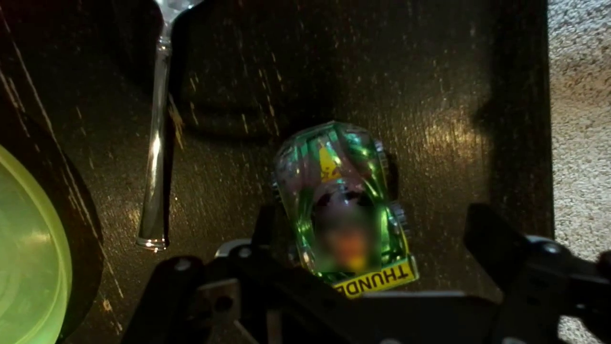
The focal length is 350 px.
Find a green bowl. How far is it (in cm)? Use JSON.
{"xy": [35, 251], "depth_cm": 19.9}
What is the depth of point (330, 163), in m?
0.16
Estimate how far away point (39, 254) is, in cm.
19.9
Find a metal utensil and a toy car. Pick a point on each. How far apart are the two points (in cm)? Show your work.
Metal utensil: pixel (151, 239), depth ≈ 20.1 cm
Toy car: pixel (330, 175), depth ≈ 15.8 cm
Gap in the image plane ≈ 10.7 cm
Depth gap = 20.1 − 15.8 = 4.3 cm
Total distance = √(gap in the image plane² + depth gap²) = √(10.7² + 4.3²) = 11.5 cm
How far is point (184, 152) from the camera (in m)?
0.19
